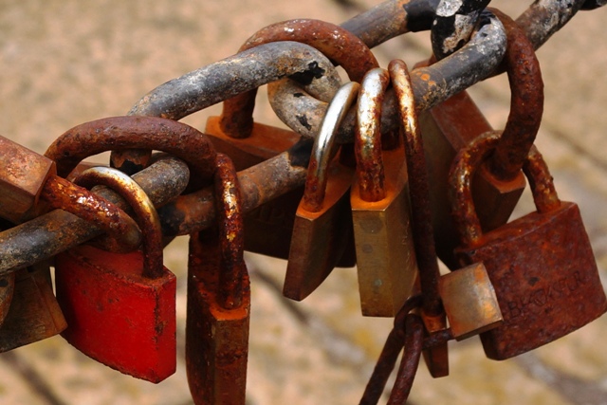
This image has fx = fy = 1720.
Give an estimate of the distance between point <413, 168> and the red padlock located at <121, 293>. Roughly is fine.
Approximately 10 cm
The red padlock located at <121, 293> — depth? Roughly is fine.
Approximately 52 cm
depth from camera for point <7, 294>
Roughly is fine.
Approximately 50 cm
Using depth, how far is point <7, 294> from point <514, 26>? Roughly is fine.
Approximately 20 cm
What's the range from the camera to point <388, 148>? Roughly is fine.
Approximately 58 cm
